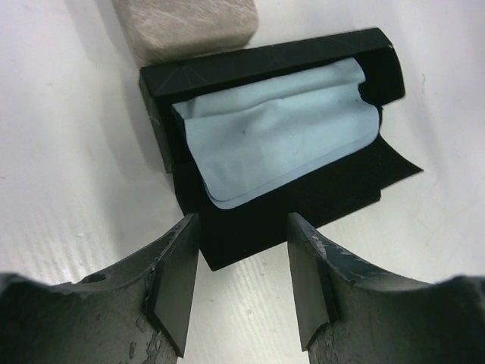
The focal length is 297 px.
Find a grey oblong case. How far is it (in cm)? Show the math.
Position in the image: (185, 23)
Edge pixels: (126, 33), (254, 33)
Size in the image = 254 − 126 = 128 px
Actual size ≈ 6.3 cm
Distance = focal length × actual size / size in the image = 297 × 6.3 / 128 = 14.6 cm
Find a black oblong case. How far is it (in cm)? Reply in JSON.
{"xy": [303, 193], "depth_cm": 18.7}
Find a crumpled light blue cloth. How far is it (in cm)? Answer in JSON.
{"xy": [273, 136], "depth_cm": 17.8}
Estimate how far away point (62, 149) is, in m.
0.145
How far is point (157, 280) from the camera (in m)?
0.076
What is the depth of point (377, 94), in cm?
20.7
